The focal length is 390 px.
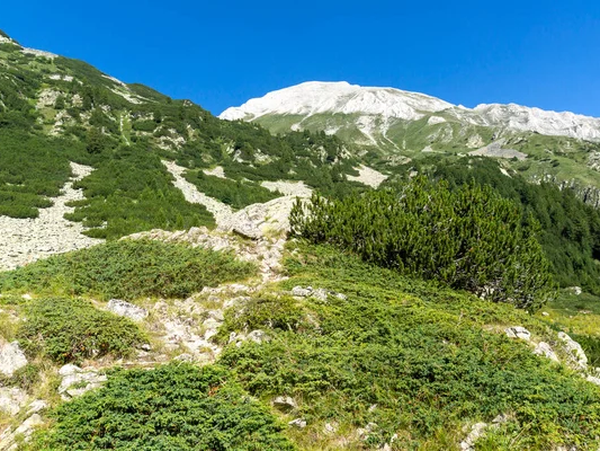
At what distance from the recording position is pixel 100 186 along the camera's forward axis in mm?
27833

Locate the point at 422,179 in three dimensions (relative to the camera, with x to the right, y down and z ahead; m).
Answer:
(5.64, -2.09, 17.77)

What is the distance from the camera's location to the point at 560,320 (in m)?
22.2

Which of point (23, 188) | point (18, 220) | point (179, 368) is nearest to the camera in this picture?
point (179, 368)

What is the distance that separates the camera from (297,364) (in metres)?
6.73

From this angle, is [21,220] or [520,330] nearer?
[520,330]

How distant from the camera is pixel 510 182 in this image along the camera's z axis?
59.2 m

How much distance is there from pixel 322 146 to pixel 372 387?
2511 inches

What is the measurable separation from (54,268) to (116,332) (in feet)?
20.2

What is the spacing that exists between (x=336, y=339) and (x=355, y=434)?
2622mm

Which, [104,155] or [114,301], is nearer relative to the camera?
[114,301]

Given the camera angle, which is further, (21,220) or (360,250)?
(21,220)

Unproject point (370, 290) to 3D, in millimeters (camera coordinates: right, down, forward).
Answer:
(2066, 1883, 11293)

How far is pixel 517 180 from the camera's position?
61214mm

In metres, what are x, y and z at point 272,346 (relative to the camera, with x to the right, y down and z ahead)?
(-0.50, 2.26, 7.31)

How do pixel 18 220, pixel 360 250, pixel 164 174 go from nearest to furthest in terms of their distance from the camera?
pixel 360 250
pixel 18 220
pixel 164 174

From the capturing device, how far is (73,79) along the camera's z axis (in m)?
56.9

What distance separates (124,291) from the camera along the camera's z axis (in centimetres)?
1122

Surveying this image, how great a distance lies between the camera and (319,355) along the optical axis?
23.1 ft

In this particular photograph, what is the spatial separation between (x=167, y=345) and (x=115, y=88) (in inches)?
2941

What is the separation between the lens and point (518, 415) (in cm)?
563

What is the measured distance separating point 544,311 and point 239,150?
1508 inches

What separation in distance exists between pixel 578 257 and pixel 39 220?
50625mm
